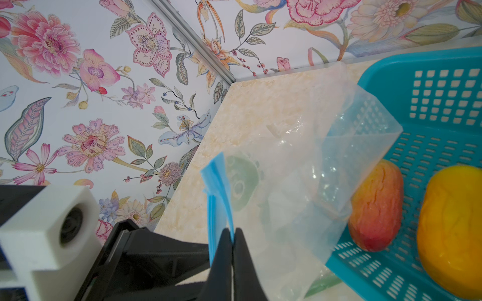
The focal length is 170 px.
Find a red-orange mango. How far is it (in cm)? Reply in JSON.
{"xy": [375, 206], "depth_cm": 20.5}
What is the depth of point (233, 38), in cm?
54.0
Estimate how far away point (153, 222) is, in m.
0.654
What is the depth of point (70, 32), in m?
0.437
